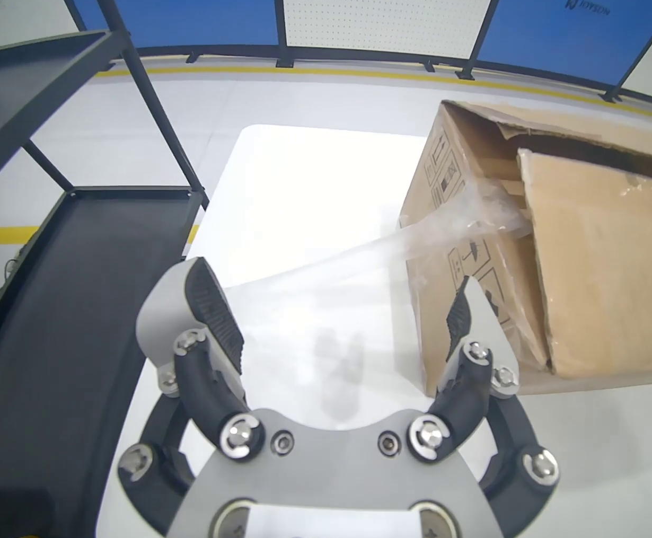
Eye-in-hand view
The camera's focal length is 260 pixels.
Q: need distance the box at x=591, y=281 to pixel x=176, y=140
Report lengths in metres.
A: 0.688 meters
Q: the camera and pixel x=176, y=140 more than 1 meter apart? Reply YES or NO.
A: NO
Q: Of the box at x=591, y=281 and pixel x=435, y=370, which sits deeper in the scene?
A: pixel x=435, y=370
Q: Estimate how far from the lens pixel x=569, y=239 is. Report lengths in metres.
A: 0.127 meters
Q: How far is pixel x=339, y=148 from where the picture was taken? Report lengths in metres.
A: 0.445 meters
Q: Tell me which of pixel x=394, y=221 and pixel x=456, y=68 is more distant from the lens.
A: pixel x=456, y=68
